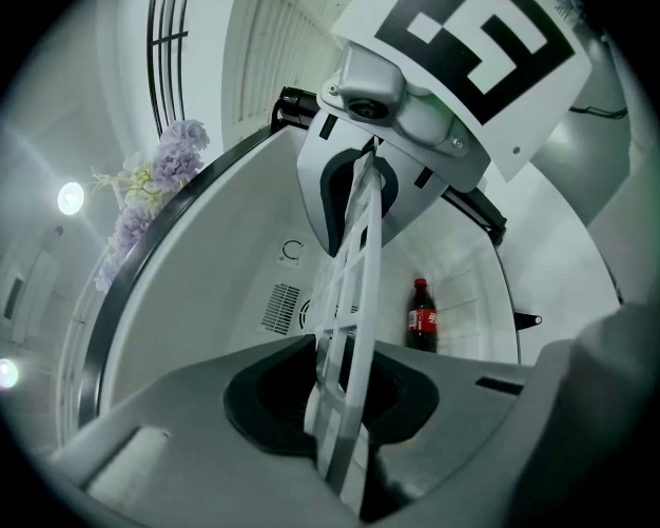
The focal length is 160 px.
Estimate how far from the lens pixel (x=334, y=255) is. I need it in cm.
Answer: Roughly 14cm
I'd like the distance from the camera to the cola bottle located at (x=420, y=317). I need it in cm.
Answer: Roughly 29cm
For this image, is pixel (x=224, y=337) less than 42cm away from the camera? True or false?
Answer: True
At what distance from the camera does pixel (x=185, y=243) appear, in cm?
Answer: Roughly 9cm
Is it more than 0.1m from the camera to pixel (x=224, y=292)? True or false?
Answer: True
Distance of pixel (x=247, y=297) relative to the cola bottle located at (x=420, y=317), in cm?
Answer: Roughly 33cm
